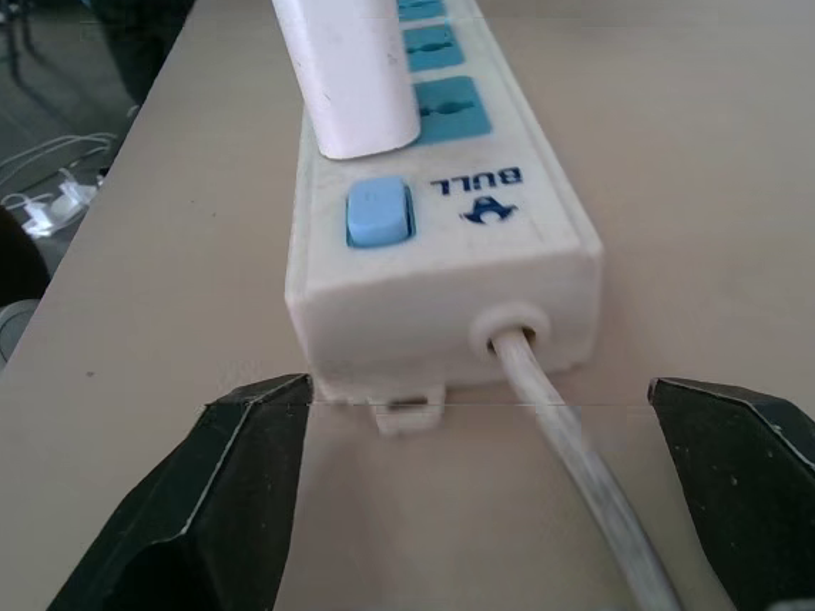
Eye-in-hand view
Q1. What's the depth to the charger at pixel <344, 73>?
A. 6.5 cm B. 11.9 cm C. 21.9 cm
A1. B

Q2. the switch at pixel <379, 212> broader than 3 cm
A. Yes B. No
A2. B

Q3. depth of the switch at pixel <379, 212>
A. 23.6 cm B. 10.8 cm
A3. B

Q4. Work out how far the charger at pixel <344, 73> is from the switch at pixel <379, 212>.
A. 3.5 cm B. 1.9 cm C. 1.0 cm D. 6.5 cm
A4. A

